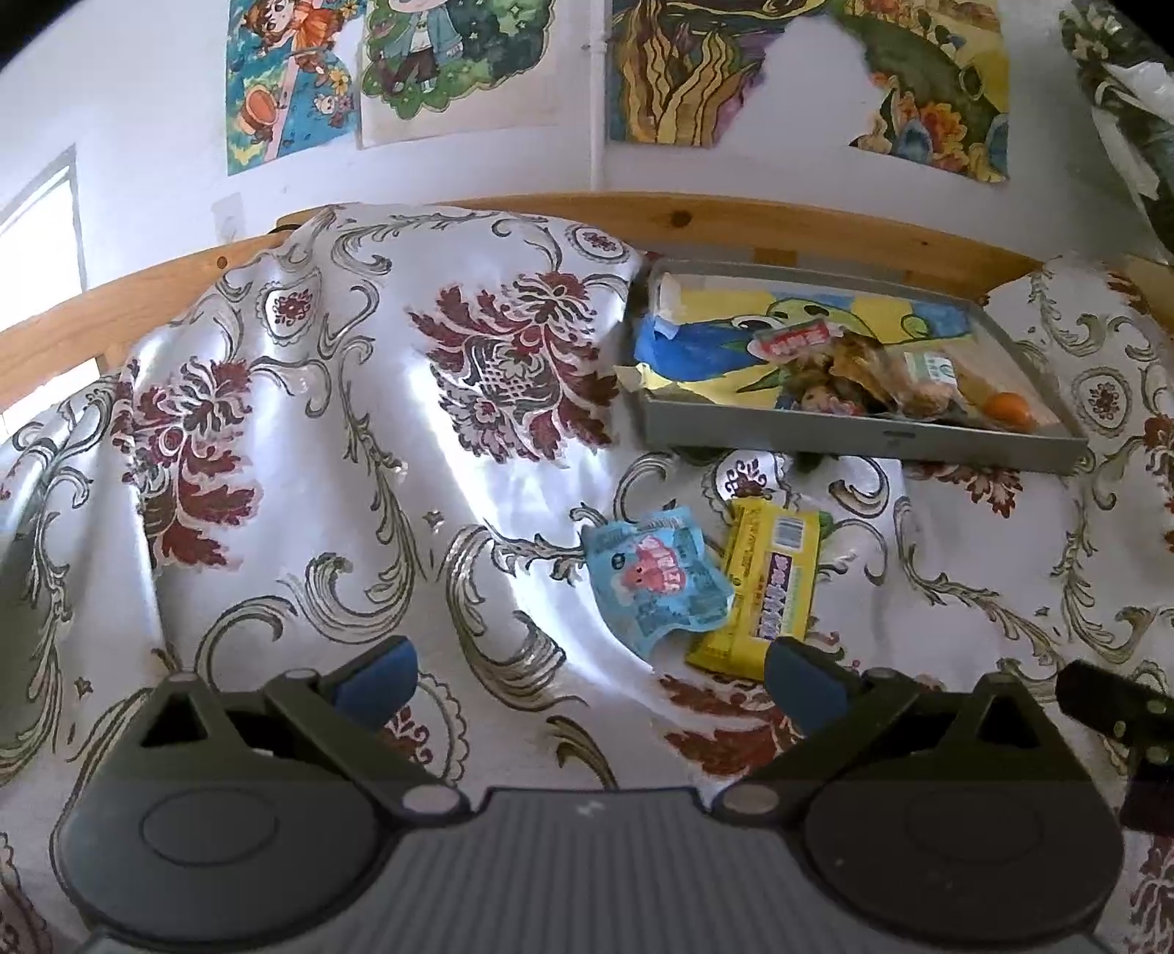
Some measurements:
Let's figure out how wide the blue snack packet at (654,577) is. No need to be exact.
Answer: 66 mm
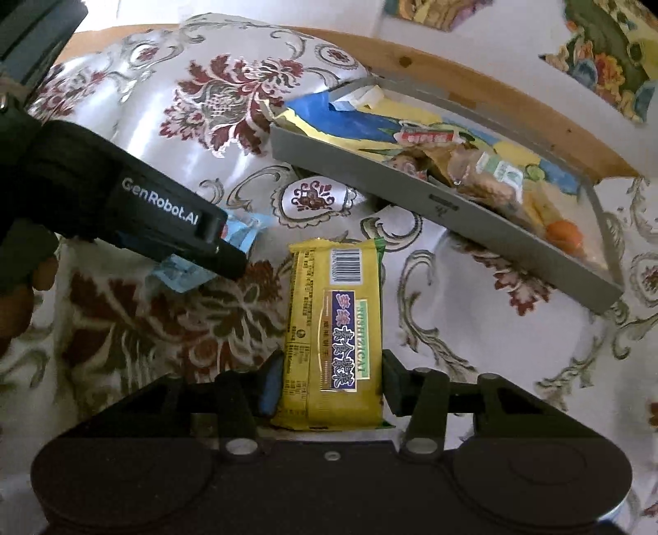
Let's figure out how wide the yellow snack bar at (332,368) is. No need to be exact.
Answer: 44 mm
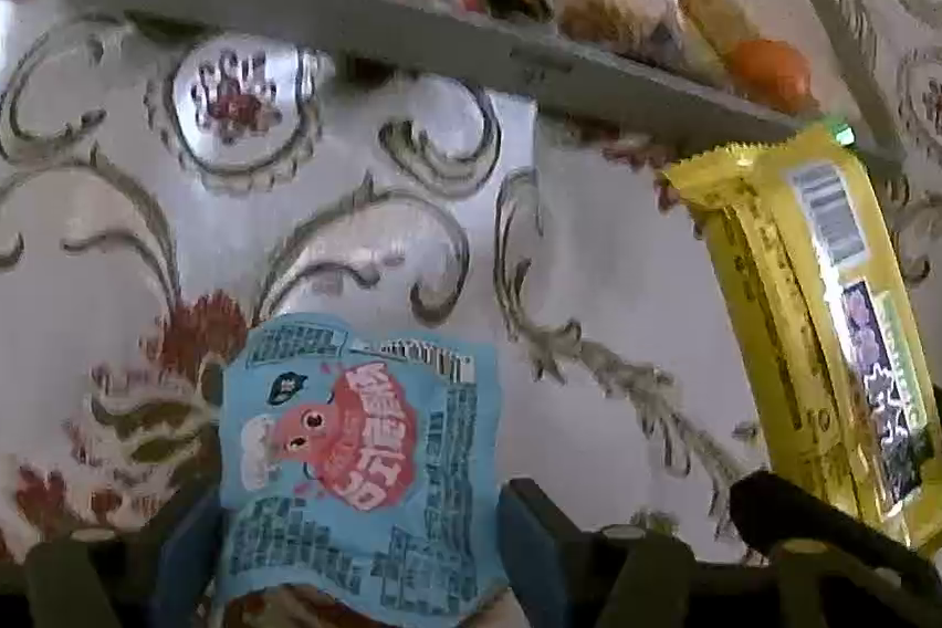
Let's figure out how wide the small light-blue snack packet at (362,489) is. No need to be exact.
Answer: 47 mm
